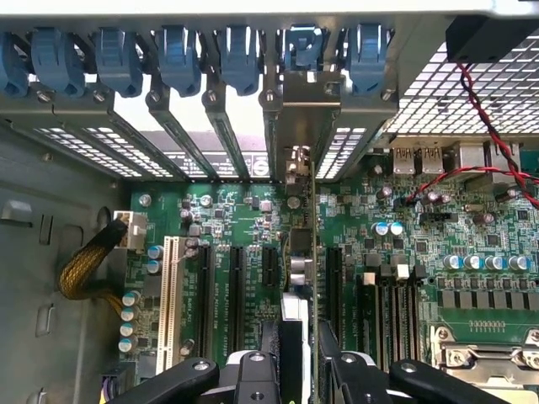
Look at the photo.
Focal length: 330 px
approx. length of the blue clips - 2.2cm
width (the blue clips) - 1.1cm
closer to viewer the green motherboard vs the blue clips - The blue clips
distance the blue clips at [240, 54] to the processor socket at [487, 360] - 22.1cm
